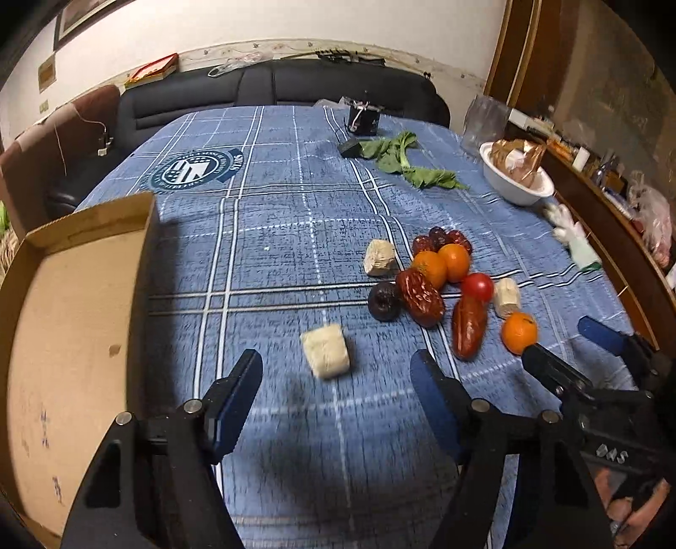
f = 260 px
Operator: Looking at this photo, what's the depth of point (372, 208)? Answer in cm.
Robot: 26.4 cm
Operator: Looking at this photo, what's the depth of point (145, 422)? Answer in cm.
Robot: 6.3 cm
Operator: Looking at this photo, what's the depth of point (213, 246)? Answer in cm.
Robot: 20.8 cm
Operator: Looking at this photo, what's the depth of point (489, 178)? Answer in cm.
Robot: 34.9 cm
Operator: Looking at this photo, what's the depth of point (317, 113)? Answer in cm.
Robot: 48.3 cm
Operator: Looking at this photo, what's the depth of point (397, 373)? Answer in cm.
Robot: 15.8 cm
